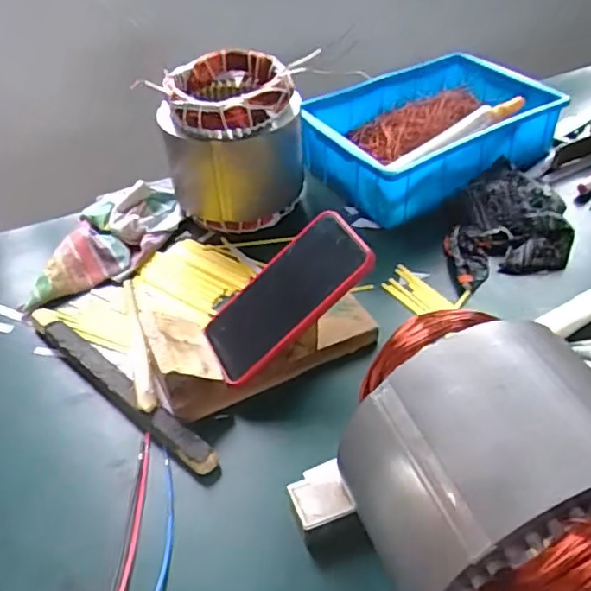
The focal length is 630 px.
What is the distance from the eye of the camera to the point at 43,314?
0.63m

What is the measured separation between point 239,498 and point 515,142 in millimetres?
552

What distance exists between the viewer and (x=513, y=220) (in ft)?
2.29

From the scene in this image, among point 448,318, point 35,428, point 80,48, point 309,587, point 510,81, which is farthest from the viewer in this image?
point 80,48

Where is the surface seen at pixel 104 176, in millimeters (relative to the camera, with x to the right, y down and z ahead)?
(-324, -202, 1070)

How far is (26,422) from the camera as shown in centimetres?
56.4

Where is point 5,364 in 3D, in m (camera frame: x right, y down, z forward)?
(-0.280, 0.066, 0.607)

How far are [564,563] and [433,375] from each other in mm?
111

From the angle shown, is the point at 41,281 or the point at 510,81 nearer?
the point at 41,281

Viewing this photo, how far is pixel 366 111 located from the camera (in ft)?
2.88

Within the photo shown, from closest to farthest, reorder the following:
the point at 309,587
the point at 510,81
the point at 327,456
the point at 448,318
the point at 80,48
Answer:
1. the point at 448,318
2. the point at 309,587
3. the point at 327,456
4. the point at 510,81
5. the point at 80,48

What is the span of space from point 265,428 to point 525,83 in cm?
61.0

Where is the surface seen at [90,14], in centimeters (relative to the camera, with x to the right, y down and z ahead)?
(-30.2, -41.3, 92.3)

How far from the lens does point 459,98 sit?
846 millimetres

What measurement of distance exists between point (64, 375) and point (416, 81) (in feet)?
2.01

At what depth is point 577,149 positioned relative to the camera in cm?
83.9

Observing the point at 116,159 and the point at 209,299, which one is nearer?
the point at 209,299

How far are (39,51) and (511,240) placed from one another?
774 mm

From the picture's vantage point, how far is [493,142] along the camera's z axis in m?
0.75

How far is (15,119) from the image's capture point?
1.05 metres

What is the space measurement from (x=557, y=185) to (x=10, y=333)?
66.9 cm

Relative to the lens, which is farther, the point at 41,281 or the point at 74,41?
the point at 74,41

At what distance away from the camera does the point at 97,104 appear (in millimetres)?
1015
